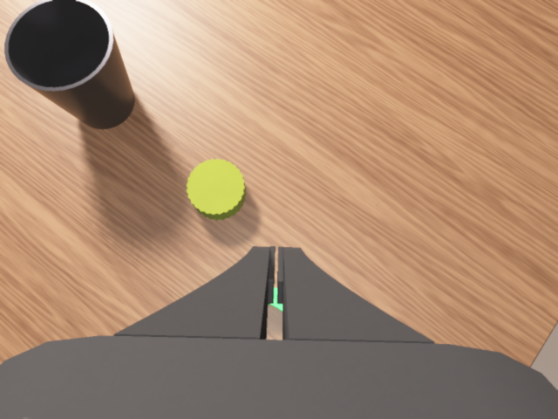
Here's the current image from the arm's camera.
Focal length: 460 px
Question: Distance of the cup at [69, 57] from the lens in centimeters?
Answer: The camera is 43.0 centimetres from the cup at [69, 57].

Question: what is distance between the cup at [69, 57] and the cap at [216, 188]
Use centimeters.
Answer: It's about 18.8 centimetres.

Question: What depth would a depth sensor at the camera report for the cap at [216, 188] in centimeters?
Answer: That's 41.7 centimetres.

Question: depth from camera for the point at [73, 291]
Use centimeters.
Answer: The depth is 41.8 centimetres.

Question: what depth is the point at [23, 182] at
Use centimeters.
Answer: About 44.3 centimetres.

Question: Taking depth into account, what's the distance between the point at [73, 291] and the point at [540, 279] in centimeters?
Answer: It comes to 42.8 centimetres.

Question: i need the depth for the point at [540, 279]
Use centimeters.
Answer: It's 42.2 centimetres away.

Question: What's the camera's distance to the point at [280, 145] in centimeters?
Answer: About 45.3 centimetres.

